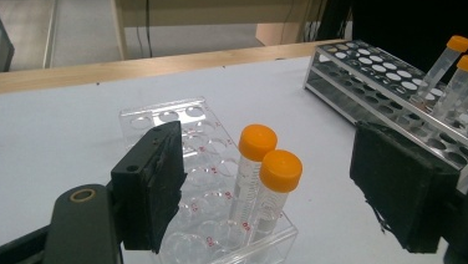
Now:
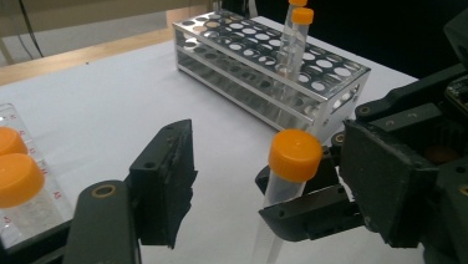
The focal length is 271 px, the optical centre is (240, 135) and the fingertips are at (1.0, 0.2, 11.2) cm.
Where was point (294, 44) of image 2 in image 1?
[450, 89]
